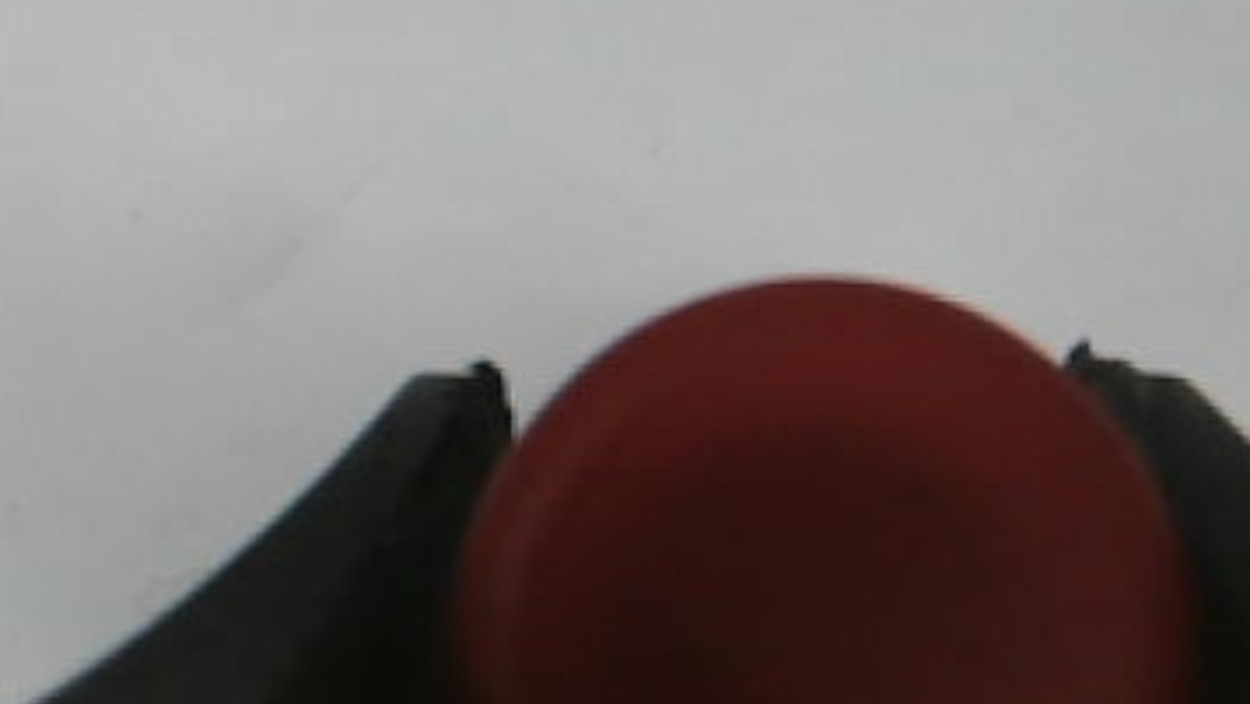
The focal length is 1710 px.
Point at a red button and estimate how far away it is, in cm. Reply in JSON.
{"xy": [824, 611], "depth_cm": 9.0}
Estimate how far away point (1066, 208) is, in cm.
17.1
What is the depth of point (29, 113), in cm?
17.0
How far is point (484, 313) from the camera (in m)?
0.17
